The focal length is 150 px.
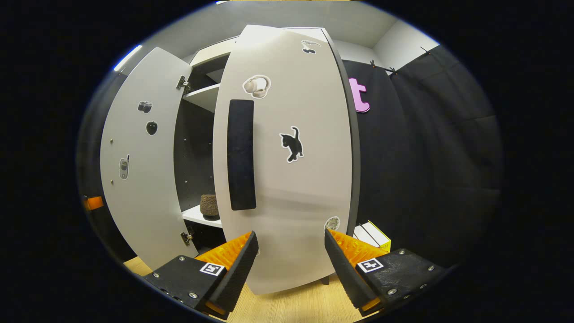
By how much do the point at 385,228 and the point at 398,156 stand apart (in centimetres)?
54.6

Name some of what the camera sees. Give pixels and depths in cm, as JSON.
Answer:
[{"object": "box", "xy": [375, 236], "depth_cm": 34.1}]

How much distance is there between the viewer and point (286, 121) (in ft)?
0.916

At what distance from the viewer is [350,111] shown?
0.282m

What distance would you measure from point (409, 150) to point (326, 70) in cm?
86.9

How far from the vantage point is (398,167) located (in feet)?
2.360

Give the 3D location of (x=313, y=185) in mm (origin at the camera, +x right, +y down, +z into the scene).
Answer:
(53, 48, 294)

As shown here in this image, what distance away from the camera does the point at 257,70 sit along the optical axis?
264 millimetres

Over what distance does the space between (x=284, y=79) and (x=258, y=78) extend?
0.060m

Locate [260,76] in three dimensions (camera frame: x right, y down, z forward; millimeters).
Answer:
(-62, -230, 266)

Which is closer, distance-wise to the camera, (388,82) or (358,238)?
(358,238)

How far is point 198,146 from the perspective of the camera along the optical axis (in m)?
0.500

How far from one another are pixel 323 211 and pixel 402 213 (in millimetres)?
838

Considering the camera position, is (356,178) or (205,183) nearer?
(356,178)

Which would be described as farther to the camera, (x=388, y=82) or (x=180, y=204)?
(x=388, y=82)

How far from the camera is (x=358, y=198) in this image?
296 mm

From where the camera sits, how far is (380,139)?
747 millimetres

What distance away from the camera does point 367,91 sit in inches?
30.83
